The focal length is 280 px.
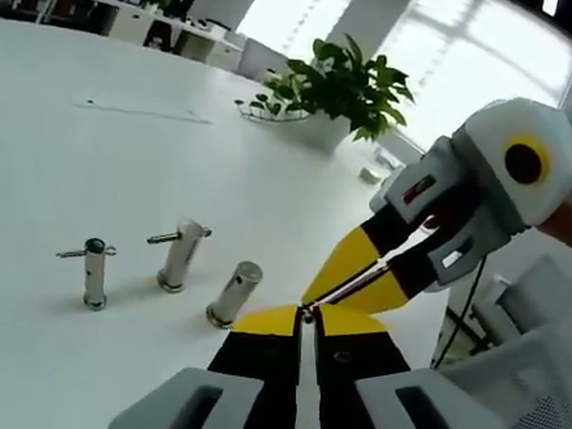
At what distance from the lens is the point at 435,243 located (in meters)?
0.141

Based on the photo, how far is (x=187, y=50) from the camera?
301.1 centimetres

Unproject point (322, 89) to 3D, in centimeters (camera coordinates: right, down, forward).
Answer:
(10.4, -36.0, 73.9)

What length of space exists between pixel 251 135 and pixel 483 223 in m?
0.545

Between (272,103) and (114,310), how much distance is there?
67.2cm

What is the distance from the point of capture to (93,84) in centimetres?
38.9

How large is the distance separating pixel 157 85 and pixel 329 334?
0.656m

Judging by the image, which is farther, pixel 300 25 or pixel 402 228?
pixel 300 25

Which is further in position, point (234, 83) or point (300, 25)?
point (300, 25)

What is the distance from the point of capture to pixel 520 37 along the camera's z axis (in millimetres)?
1433

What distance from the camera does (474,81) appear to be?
5.974 feet

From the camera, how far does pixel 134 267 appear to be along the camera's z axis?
20.7cm

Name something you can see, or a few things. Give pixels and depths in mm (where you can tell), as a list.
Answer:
- bare metal pin (234, 294): 195 mm
- fitted cotter pins (70, 253)

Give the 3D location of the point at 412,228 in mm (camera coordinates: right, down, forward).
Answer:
(72, 9, 146)

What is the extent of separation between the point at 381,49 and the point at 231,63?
1.824 m

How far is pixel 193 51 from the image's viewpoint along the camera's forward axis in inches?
116.50

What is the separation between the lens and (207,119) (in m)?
0.545

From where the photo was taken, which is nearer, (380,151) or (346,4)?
(380,151)
